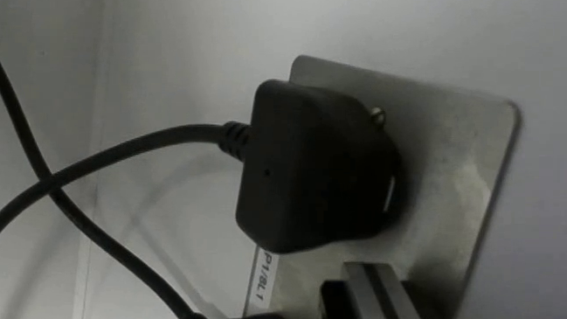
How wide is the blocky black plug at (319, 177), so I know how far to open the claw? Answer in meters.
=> 0.046 metres
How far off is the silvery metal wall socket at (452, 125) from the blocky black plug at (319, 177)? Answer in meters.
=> 0.037 metres
